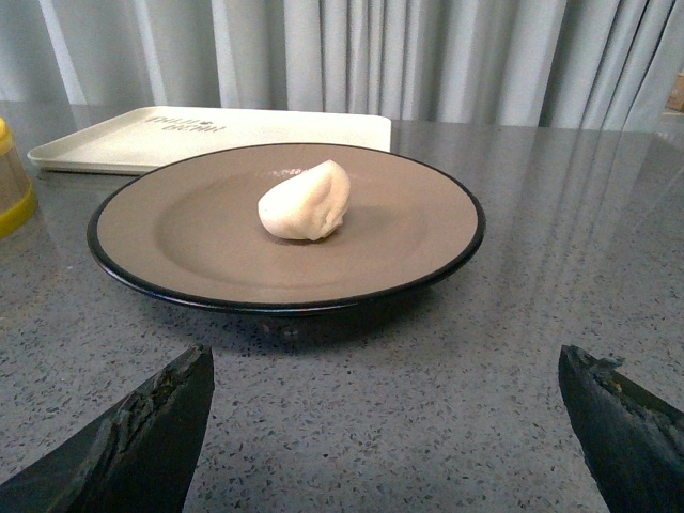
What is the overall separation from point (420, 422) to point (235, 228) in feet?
0.571

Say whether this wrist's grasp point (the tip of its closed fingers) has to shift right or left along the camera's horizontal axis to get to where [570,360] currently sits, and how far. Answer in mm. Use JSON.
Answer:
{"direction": "right", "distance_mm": 44}

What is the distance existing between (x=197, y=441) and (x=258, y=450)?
0.080m

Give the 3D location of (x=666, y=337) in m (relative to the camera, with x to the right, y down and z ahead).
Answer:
(0.175, 0.041, 0.227)

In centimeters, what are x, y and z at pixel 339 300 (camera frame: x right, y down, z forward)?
(-0.1, 1.5, 16.6)

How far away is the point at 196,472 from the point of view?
0.508 feet

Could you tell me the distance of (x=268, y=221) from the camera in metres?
0.267

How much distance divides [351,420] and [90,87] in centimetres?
78.0

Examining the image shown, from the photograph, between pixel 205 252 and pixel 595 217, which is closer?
pixel 205 252

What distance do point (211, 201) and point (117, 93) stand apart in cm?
59.5

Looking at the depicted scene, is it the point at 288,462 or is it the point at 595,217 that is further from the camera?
the point at 595,217

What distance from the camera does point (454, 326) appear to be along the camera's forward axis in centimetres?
23.0

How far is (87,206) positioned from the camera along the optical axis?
1.194 ft

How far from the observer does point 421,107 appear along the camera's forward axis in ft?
2.245

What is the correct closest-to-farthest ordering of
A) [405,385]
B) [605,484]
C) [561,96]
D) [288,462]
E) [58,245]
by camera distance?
1. [605,484]
2. [288,462]
3. [405,385]
4. [58,245]
5. [561,96]

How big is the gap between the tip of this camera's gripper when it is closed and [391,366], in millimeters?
108

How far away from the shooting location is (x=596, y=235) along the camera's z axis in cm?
33.3

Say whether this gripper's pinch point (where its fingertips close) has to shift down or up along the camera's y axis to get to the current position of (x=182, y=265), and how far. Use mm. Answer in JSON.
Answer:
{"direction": "up", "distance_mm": 20}

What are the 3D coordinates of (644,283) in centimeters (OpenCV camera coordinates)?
(19.5, 1.4, 27.2)

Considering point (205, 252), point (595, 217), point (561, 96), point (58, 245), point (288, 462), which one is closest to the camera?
point (288, 462)

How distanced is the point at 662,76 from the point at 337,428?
2.325 feet

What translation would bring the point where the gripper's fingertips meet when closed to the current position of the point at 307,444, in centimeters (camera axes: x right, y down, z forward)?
(-2.2, 4.9, 6.6)

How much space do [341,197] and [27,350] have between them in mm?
189

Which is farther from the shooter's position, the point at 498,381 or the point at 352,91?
the point at 352,91

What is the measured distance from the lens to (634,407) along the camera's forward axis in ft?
0.251

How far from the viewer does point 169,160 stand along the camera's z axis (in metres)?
0.475

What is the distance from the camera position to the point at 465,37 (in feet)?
1.998
